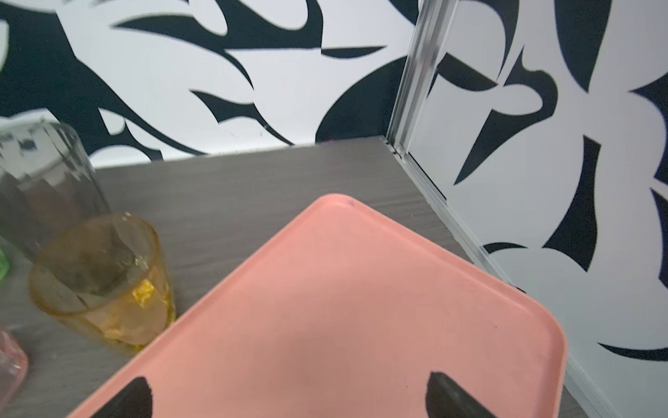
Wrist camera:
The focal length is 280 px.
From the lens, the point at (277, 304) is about 0.274 m away.
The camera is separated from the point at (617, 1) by 0.275 m.
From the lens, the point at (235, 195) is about 0.377 m away.
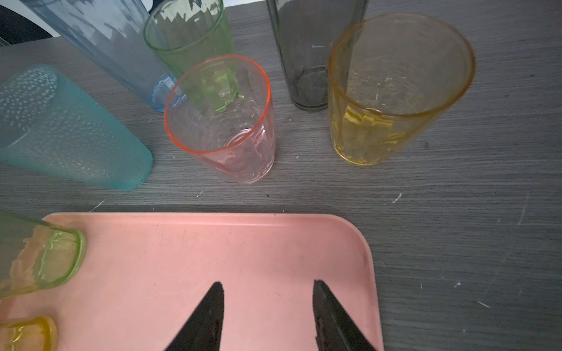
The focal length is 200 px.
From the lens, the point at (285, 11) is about 0.139 m away.
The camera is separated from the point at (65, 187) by 0.267 m.
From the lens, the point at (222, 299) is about 0.087 m away.
